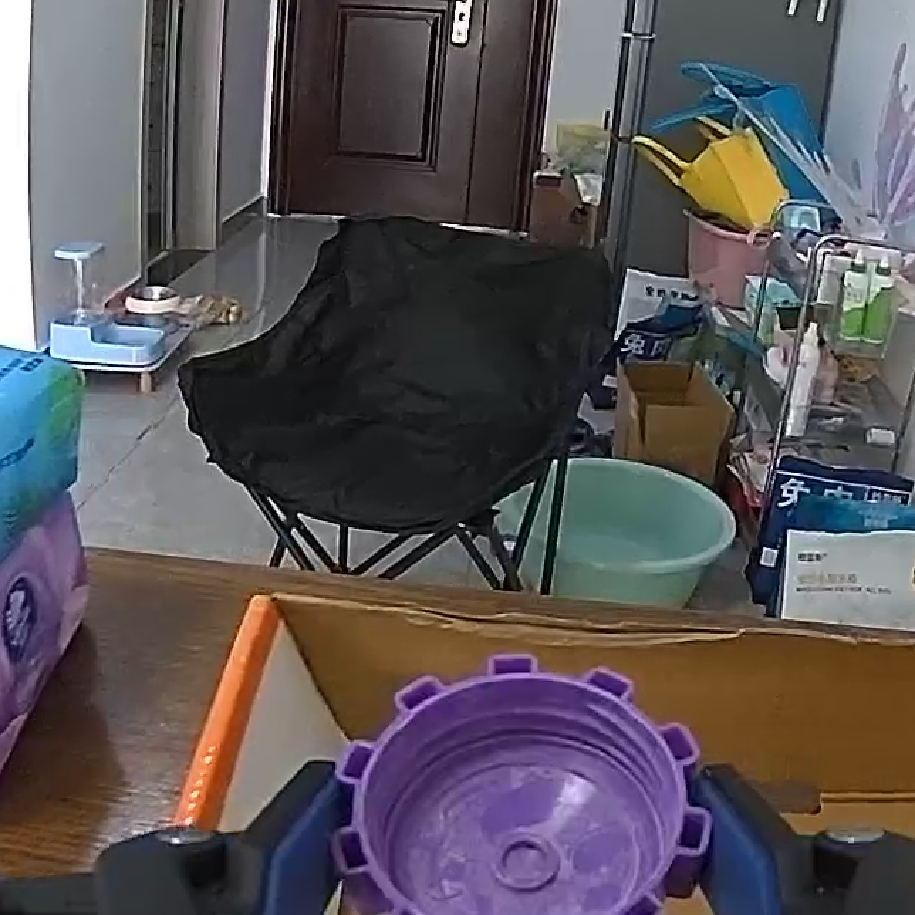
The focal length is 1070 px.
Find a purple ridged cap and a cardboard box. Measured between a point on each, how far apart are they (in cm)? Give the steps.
Purple ridged cap: pixel (526, 826), depth ≈ 14.9 cm
Cardboard box: pixel (675, 422), depth ≈ 212.1 cm
Offset in the image plane ≈ 39.5 cm
Depth offset = 212.1 − 14.9 = 197.2 cm
Distance = √(offset in the image plane² + depth offset²) = √(39.5² + 197.2²) = 201.1 cm
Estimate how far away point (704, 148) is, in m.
2.539
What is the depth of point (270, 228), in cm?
421.4
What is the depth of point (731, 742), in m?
0.349
